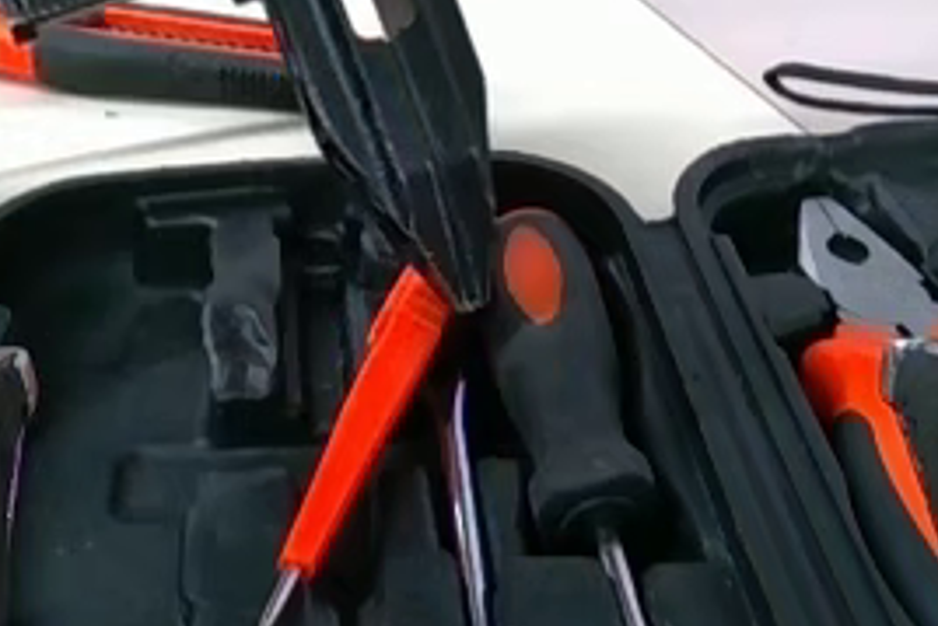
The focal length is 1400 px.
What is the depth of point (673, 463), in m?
0.237
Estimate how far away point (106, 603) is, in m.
0.225
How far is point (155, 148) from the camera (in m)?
0.368
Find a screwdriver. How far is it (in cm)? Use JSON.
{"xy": [589, 484], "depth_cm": 22.8}
